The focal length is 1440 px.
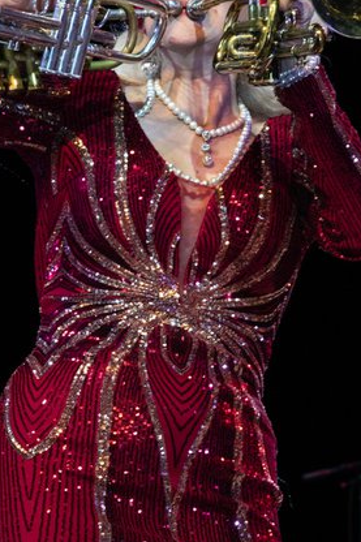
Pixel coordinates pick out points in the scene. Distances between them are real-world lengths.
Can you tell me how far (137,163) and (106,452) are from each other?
59 cm

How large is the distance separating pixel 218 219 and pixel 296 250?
215 mm

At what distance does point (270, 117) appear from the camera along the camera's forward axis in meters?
3.01

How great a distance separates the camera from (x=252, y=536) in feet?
8.67

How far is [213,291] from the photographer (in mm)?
2746

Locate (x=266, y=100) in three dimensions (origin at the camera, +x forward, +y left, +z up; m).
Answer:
(3.05, -0.18, 0.36)

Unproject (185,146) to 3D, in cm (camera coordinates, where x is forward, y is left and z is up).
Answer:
(290, -1, 25)

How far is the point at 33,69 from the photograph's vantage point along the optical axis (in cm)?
278

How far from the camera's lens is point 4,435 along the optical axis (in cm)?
259

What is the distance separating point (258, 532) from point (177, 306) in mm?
441

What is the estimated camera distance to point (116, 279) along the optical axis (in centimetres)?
271

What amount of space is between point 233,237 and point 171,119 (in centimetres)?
31

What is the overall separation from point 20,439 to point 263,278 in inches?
23.1

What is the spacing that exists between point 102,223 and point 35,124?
28 cm

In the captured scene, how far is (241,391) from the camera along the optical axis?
8.91ft

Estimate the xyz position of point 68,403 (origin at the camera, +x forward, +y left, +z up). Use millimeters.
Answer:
(2578, 200, -236)

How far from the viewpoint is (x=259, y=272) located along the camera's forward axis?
2.81 m

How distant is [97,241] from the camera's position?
2.73 metres
